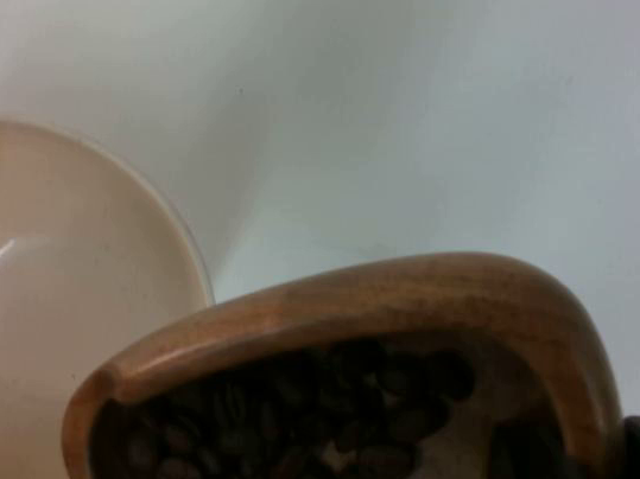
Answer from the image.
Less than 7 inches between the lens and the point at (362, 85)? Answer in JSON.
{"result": false}
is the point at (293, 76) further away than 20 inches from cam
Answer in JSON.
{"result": false}
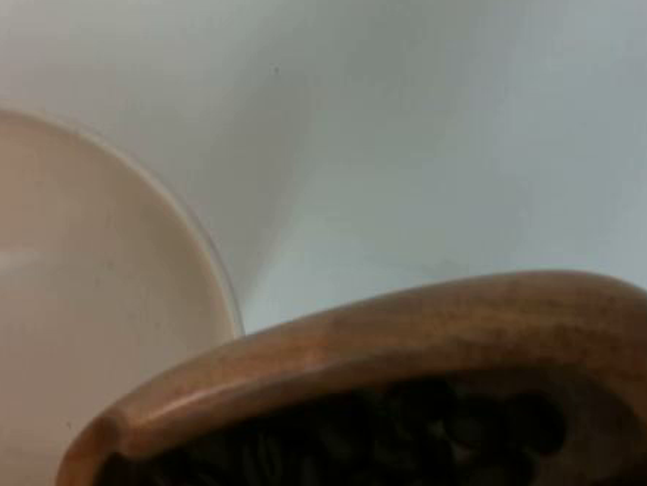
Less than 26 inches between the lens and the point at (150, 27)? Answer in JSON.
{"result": true}
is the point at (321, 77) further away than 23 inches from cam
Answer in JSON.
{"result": false}
